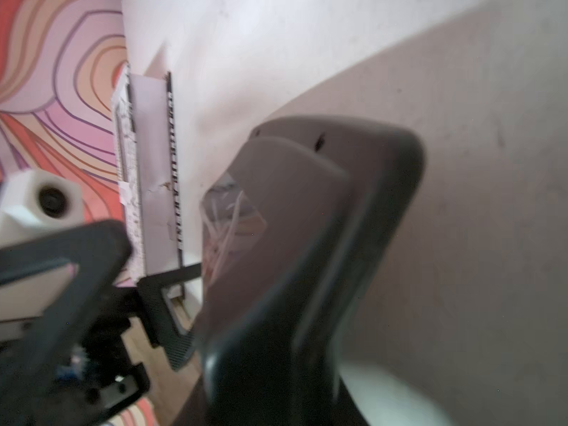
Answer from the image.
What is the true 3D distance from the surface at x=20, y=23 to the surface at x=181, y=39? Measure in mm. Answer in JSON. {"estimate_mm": 371}
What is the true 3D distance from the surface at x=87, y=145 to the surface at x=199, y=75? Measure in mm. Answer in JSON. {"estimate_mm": 351}
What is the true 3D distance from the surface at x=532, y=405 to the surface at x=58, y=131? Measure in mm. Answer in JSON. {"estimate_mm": 582}
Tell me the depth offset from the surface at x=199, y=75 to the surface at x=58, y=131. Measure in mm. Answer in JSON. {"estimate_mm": 186}
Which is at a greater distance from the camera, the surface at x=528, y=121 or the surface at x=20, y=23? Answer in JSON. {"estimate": "surface at x=20, y=23"}
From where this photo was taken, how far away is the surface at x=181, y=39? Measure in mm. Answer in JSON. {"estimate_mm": 227}
